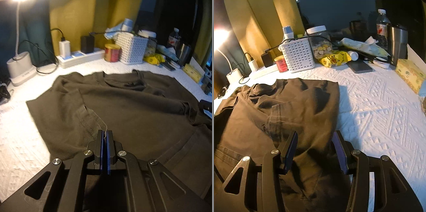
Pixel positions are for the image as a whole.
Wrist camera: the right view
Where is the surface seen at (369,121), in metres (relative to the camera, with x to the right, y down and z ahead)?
(0.086, 0.026, 0.158)

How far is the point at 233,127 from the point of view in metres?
0.192

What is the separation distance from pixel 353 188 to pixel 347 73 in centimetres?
28.2

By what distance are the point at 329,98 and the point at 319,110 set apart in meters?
0.038

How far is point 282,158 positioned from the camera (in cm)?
6.8

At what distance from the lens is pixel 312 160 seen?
0.119 m

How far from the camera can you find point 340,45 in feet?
1.000

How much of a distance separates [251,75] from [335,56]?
1.248 ft

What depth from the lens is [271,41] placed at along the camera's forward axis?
0.341 metres

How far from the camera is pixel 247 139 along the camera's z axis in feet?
0.544

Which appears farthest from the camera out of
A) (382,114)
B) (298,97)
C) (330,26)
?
(330,26)

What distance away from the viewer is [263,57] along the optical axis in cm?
35.1

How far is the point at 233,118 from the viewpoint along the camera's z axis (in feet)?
0.713

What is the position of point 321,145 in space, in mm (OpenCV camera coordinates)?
(2, 53, 128)

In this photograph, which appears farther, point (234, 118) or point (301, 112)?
point (234, 118)

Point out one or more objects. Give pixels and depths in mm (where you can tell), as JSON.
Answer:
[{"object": "steel tumbler", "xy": [398, 46]}, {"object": "tissue box", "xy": [413, 75]}, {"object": "white basket", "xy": [298, 55], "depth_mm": 302}]

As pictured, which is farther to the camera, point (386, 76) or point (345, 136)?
point (386, 76)

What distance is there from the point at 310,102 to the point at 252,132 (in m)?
0.144
